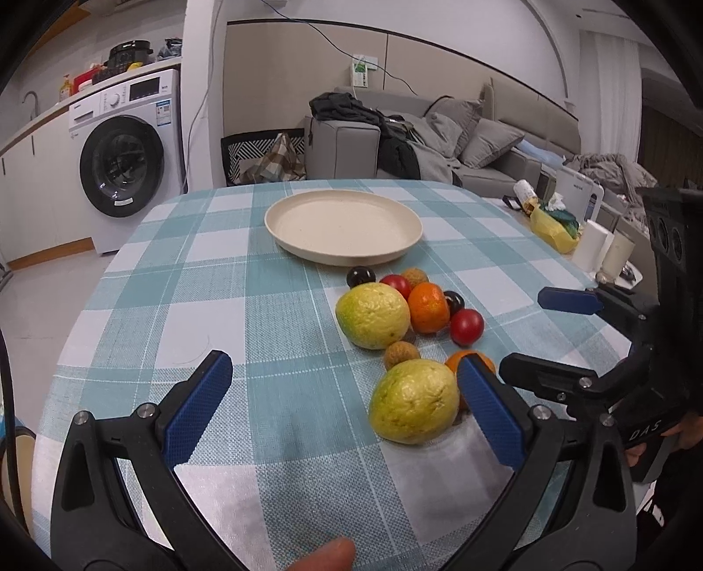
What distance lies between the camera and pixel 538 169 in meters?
1.601

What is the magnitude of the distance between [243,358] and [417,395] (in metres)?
0.159

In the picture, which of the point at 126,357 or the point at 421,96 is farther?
the point at 421,96

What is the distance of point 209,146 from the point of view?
125.4 centimetres

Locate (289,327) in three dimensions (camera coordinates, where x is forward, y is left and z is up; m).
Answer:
(0.266, 0.055, -0.051)

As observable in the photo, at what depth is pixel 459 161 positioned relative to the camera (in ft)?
5.078

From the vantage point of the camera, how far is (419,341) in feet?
0.851

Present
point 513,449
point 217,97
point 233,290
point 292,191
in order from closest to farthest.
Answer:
point 513,449 < point 233,290 < point 292,191 < point 217,97

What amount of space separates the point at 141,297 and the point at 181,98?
4.469 ft

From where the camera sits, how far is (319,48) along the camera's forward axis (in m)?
1.483

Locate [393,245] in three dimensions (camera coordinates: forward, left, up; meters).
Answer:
(0.402, -0.075, 0.046)

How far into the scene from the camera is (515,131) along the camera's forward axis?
1498mm

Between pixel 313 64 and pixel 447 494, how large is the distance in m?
2.288

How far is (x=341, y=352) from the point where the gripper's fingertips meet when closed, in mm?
119

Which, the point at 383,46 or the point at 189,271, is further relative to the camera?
the point at 383,46

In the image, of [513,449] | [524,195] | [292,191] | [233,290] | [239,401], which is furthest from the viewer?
[524,195]

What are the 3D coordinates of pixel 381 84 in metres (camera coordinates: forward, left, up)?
(1.742, -0.294, 1.519)

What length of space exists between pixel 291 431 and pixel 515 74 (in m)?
3.500

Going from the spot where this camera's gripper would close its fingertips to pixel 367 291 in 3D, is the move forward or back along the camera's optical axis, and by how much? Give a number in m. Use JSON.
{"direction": "forward", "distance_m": 0.098}

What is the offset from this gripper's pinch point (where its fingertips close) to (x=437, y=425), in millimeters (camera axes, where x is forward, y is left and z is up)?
(15, -60, -60)

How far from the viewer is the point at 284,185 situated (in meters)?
0.628

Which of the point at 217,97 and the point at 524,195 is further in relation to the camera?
the point at 217,97

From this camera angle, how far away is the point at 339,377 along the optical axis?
222mm

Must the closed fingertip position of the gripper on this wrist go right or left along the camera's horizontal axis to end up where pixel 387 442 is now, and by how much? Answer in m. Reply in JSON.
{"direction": "right", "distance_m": 0.033}

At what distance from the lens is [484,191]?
60.73 inches

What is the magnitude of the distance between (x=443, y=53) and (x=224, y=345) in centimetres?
263.5

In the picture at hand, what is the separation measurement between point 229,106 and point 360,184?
1.647 m
